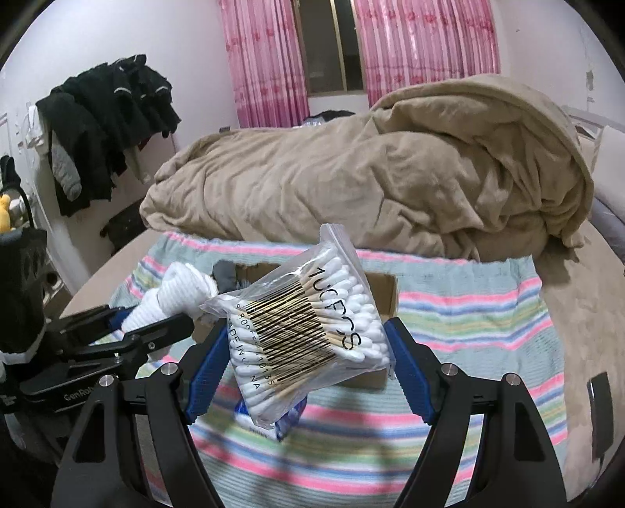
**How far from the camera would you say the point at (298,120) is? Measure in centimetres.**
roughly 245.6 cm

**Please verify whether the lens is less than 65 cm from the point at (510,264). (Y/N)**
Y

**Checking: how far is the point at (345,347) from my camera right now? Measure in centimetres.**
roughly 9.0 cm

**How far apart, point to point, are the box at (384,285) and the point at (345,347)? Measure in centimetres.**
roughly 21.3 cm

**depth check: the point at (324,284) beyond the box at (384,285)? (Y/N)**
N

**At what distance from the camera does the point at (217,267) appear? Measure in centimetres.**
roughly 33.3 cm

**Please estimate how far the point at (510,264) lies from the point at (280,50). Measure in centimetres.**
roughly 291.2 cm

